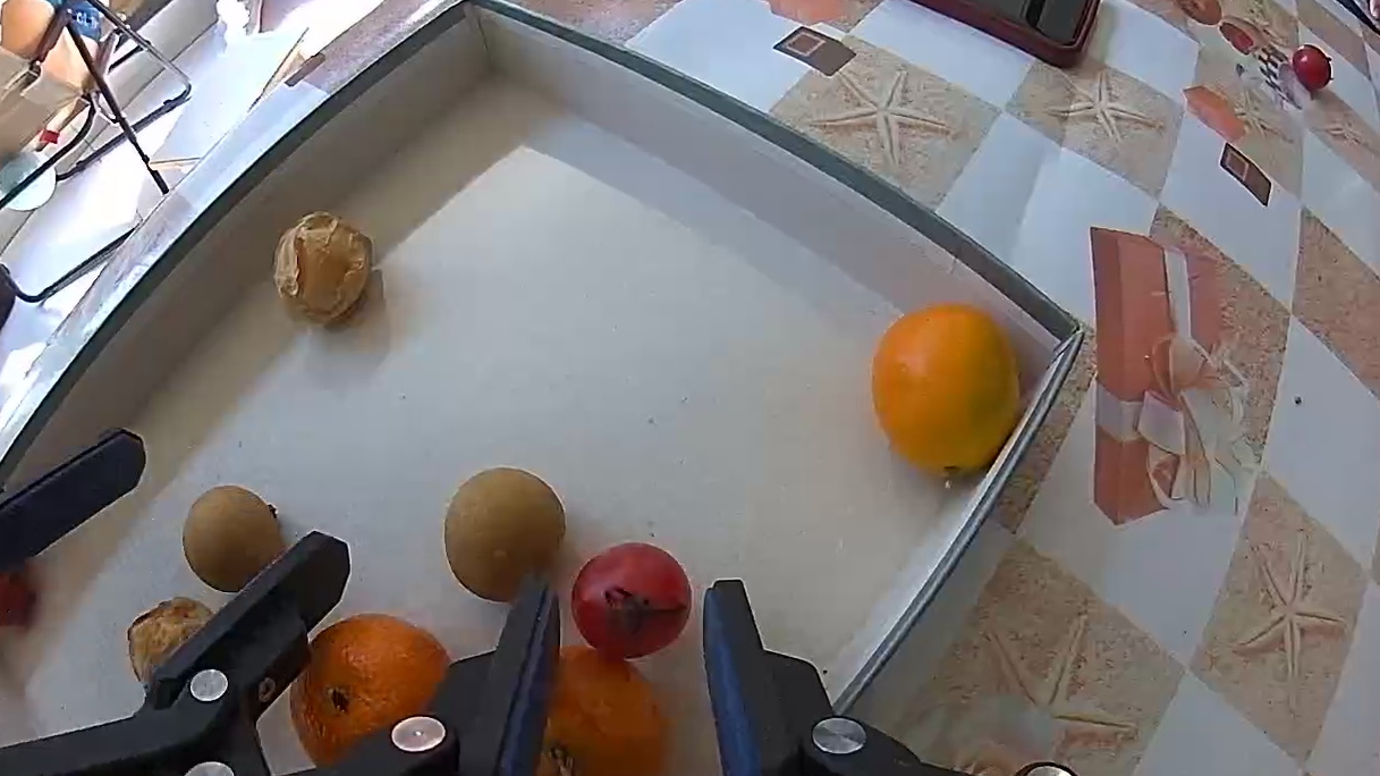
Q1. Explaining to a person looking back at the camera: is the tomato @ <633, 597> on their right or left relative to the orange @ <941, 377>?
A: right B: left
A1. A

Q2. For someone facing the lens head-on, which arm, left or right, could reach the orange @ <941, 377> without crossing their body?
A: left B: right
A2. A

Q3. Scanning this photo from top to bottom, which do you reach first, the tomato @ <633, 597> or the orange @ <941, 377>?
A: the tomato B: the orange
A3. B

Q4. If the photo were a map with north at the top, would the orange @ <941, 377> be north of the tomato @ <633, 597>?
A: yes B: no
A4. A

